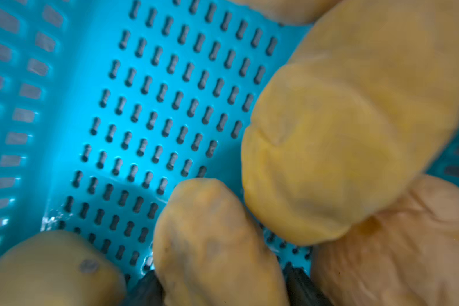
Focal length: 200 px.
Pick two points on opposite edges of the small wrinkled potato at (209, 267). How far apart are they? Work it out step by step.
True size ≈ 4.6 cm
Edges: (158, 278), (273, 254)
Apparent size = √((273 − 158)² + (278 − 254)²) = 117 px
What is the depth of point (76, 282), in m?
0.078
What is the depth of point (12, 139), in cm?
8.9
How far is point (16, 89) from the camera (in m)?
0.082
